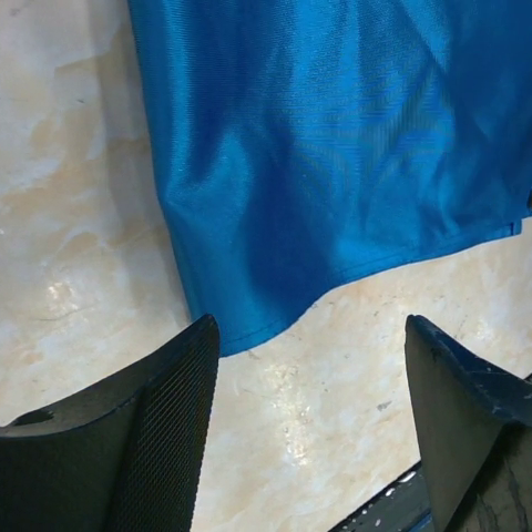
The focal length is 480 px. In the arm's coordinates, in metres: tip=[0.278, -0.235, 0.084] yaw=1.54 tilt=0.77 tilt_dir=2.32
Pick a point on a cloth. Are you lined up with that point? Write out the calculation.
Cloth: at (348, 113)
Where the gripper would land if lowered straight down: (226, 268)
Error right in the image ≈ 0.063 m
Error up in the image ≈ 0.059 m
Image right, in the arm's axes = (cos(yaw), sin(yaw)) = (cos(1.54), sin(1.54)) = (0.031, 1.000)
Image up, in the arm's axes = (-sin(yaw), cos(yaw)) = (-1.000, 0.031)
Move = error right × image right + error up × image up = 0.063 × (0.031, 1.000) + 0.059 × (-1.000, 0.031) = (-0.057, 0.065) m
Goal = tip + move = (0.278, -0.235) + (-0.057, 0.065) = (0.221, -0.170) m
Length of the move = √((-0.057)² + 0.065²) = 0.086 m
Lined up (within 0.02 m)? 0.086 ≥ 0.02, so no
